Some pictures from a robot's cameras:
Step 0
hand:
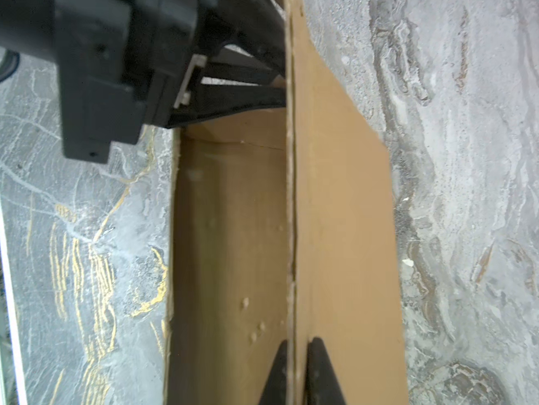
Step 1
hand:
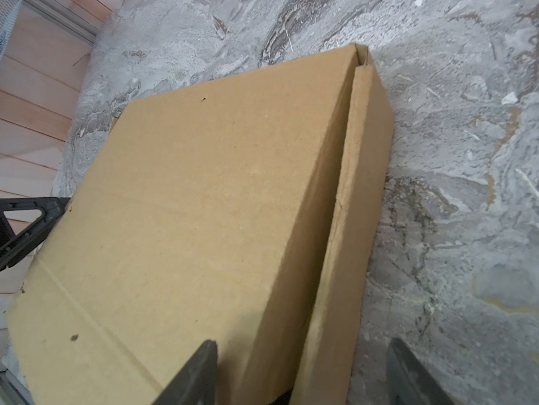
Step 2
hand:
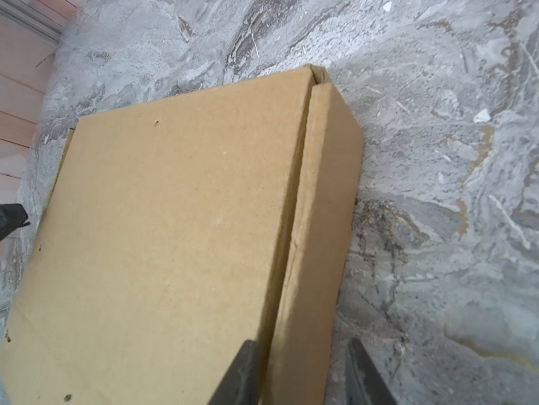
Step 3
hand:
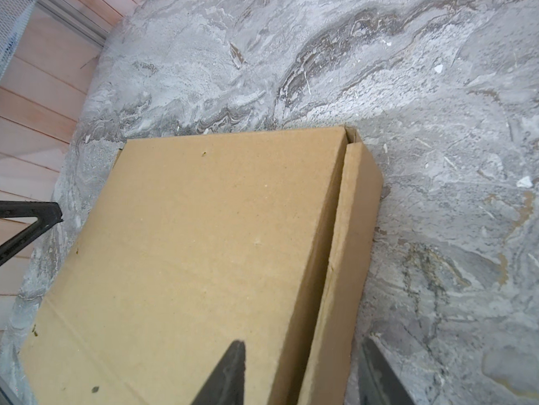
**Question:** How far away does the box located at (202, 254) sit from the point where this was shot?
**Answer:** 182 millimetres

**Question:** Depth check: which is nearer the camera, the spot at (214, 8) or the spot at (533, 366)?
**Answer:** the spot at (533, 366)

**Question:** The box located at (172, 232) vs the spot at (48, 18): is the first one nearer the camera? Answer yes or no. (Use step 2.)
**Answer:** yes

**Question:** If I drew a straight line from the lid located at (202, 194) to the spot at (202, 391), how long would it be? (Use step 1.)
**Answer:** 91 millimetres

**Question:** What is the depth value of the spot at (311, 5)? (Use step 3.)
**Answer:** 266 millimetres

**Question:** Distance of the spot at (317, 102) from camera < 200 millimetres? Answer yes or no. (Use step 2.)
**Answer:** yes

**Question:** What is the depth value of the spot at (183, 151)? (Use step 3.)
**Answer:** 241 millimetres

